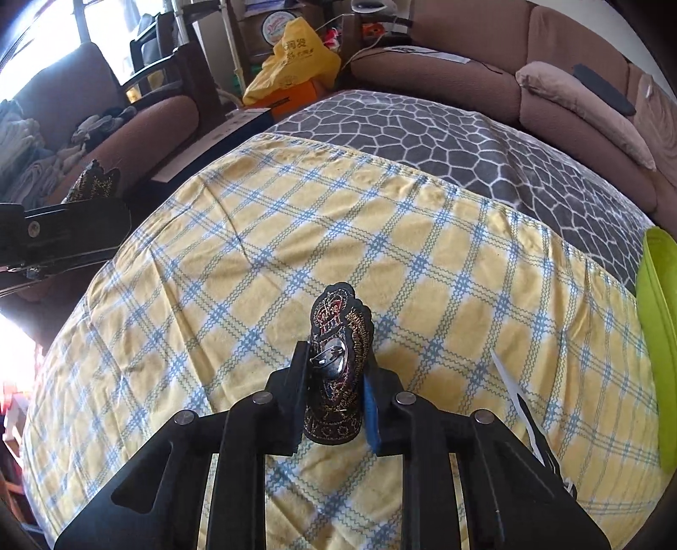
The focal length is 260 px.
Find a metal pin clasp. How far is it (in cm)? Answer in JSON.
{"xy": [339, 356], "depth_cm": 10.2}
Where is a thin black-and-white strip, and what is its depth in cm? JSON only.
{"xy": [525, 406], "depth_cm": 9.5}
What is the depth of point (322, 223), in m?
0.177
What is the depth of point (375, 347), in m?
0.128
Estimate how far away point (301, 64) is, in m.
0.610
